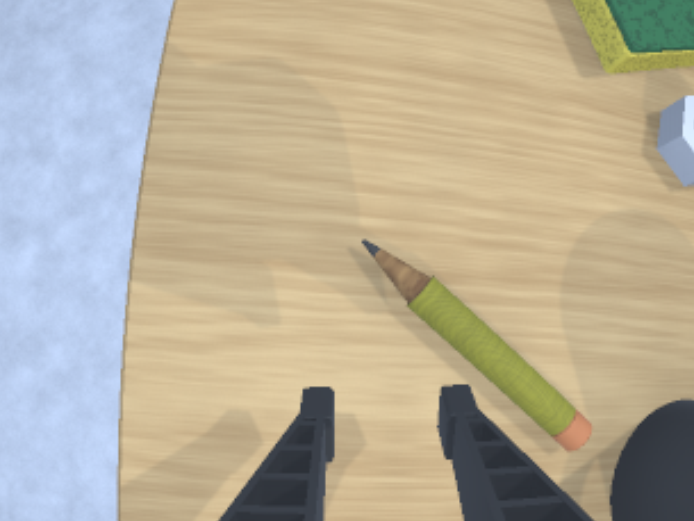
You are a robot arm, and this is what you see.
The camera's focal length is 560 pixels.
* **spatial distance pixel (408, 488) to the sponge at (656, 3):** 24.0 cm
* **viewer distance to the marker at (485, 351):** 19.6 cm
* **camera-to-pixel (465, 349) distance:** 19.8 cm
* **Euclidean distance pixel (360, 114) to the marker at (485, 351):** 10.4 cm
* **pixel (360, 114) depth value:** 22.0 cm
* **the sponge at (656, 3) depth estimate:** 21.7 cm
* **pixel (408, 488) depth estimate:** 19.9 cm
